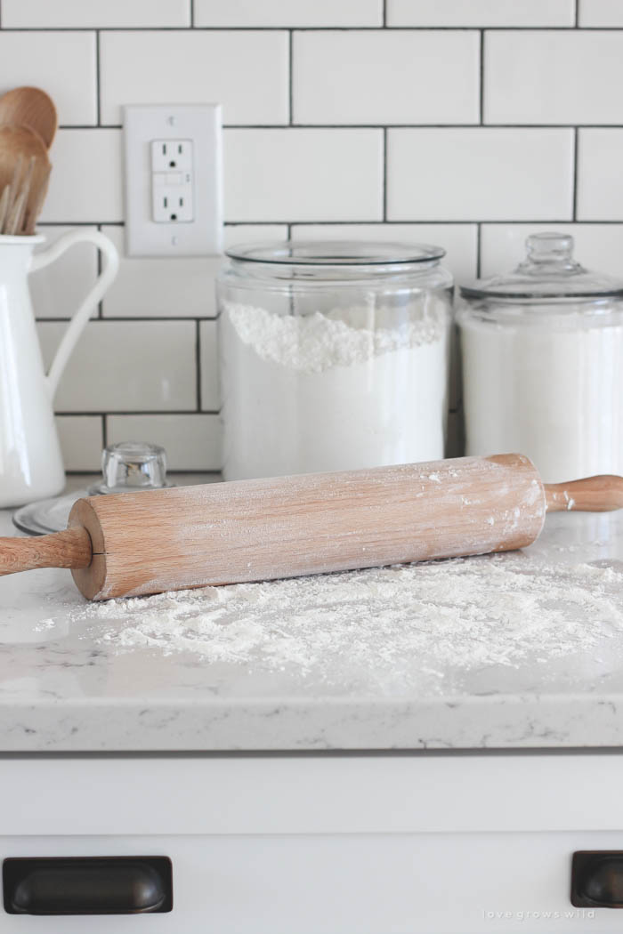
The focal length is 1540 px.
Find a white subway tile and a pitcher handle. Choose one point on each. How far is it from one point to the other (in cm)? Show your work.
White subway tile: at (197, 73), depth ≈ 121.9 cm
Pitcher handle: at (85, 302), depth ≈ 118.8 cm
Offset in the image plane ≈ 20.4 cm
Depth offset = 121.9 - 118.8 = 3.1 cm
Total distance = √(offset in the image plane² + depth offset²) = √(20.4² + 3.1²) = 20.6 cm
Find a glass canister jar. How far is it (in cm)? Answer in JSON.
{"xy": [333, 357], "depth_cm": 110.8}
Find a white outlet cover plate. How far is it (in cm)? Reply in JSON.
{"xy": [142, 181], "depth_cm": 123.2}
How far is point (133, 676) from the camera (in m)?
0.850
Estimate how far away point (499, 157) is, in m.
1.237
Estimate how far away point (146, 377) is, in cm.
126.7
